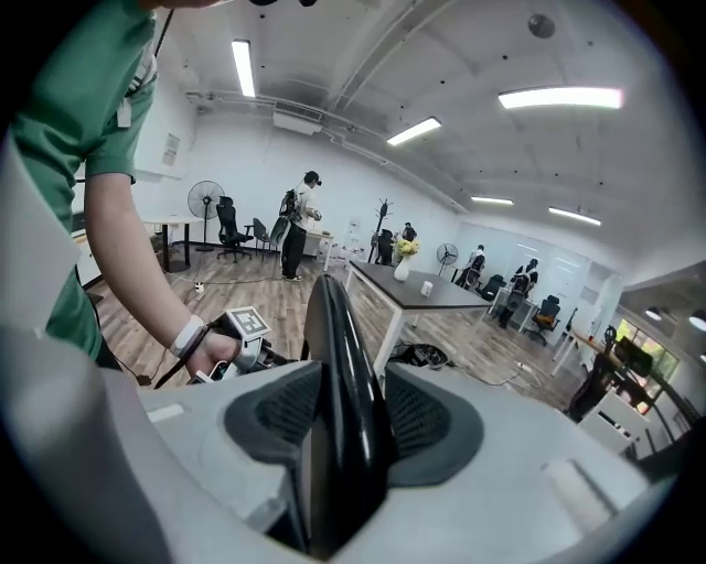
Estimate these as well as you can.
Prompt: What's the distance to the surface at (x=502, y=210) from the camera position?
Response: 400.2 centimeters

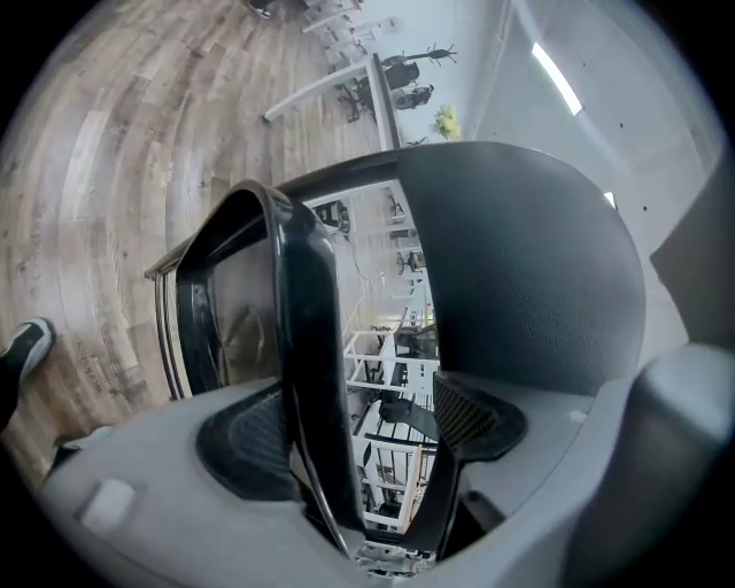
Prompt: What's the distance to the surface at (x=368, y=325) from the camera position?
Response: 231.2 centimeters

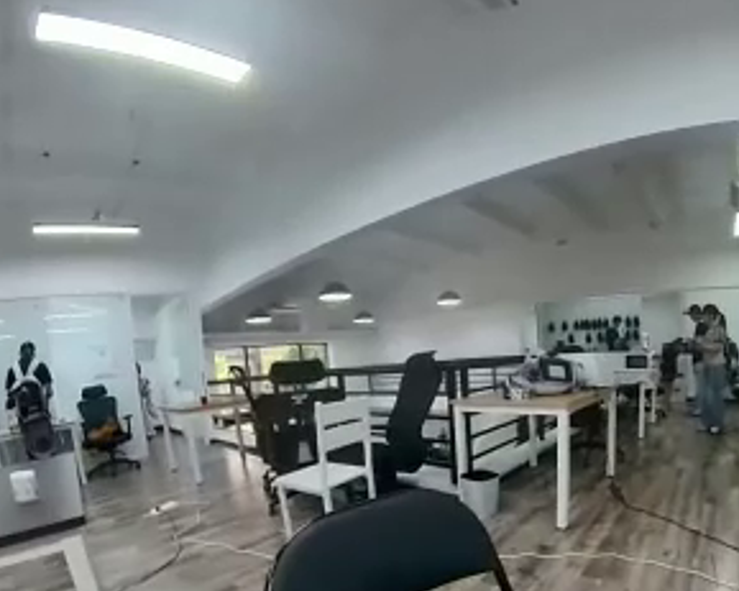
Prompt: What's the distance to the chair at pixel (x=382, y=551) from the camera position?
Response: 54.1 centimeters

